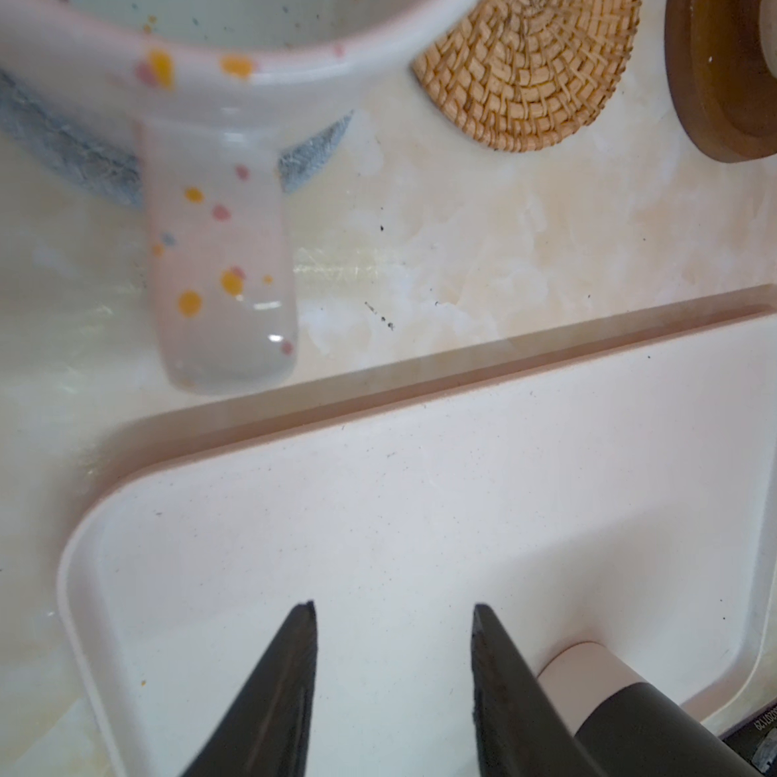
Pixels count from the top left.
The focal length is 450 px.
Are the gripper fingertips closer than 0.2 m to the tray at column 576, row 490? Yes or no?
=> Yes
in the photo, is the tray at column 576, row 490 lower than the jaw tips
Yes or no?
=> No
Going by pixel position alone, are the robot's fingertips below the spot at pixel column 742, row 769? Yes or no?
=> No
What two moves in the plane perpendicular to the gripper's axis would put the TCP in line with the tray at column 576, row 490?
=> 0.091 m right / 0.063 m down
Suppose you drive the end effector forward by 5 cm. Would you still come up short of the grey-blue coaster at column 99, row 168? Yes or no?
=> Yes
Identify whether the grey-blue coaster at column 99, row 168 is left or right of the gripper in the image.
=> left
